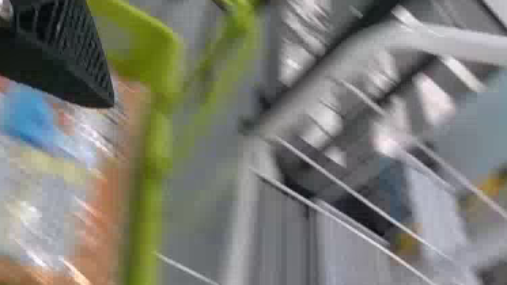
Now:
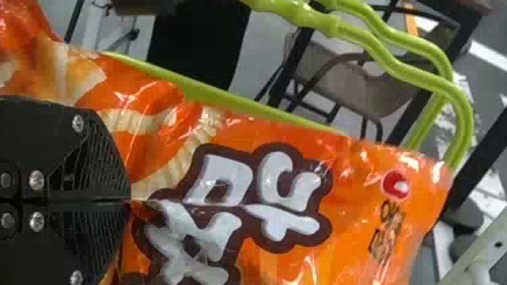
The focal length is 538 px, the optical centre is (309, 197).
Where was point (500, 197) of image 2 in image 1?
[331, 107]
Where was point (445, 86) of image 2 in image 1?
out of view
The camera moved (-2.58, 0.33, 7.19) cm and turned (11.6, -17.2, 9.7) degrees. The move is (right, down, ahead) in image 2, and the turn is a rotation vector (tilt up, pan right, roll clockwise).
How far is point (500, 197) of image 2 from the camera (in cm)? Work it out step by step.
Match in image 1: (331, 107)
Lens distortion: small
With the camera's turn undone = (331, 107) rotated by (-11.6, 17.2, -9.7) degrees = (491, 198)
Parallax in x = 491 − 500 = -9 px, too small to triangulate
Depth by eye ≈ 268.5 cm
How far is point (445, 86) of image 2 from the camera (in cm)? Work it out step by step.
Match in image 1: out of view, so can't triangulate
Depth by eye ≈ 27.5 cm
